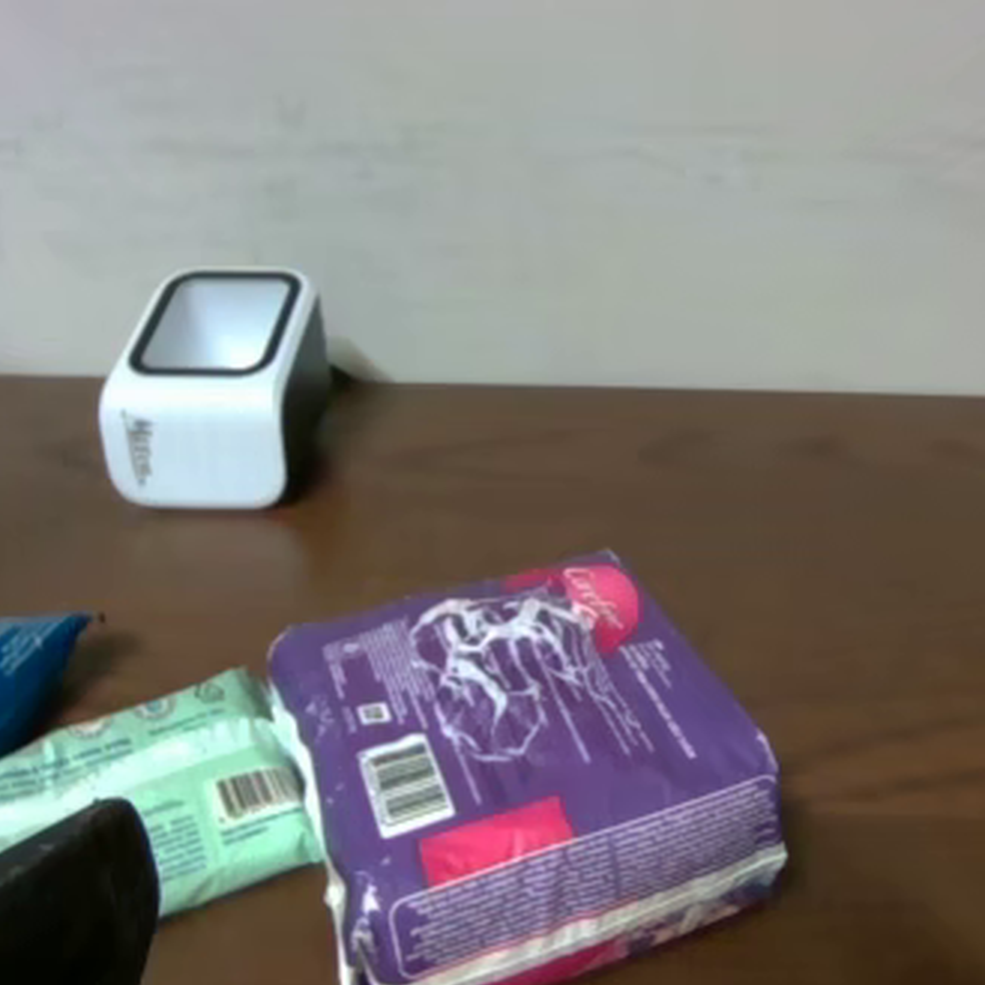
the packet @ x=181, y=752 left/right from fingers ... left 0.14 meters
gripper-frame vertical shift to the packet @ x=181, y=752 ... down 0.11 meters
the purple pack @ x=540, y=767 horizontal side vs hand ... left
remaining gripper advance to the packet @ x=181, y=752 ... 0.16 meters
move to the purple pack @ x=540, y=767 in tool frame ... left 0.02 meters / down 0.09 meters / forward 0.13 meters
